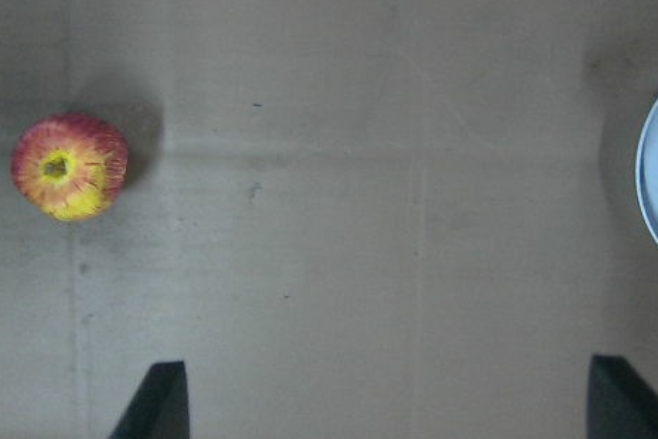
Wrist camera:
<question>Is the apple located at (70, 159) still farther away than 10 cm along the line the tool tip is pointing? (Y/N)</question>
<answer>Y</answer>
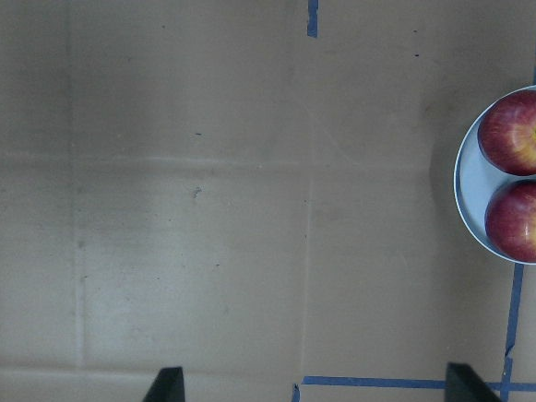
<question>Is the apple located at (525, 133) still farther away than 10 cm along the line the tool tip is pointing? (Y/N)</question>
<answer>Y</answer>
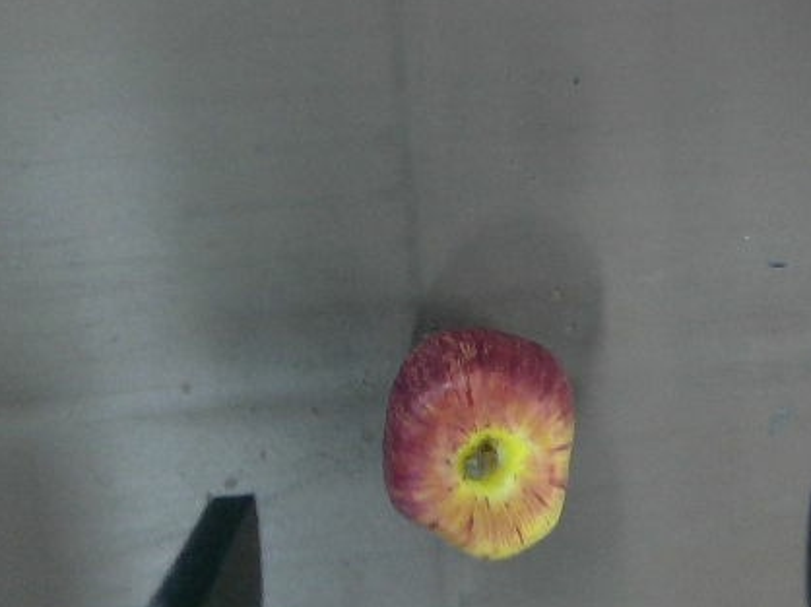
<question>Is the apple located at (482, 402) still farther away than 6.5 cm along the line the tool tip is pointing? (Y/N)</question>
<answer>Y</answer>
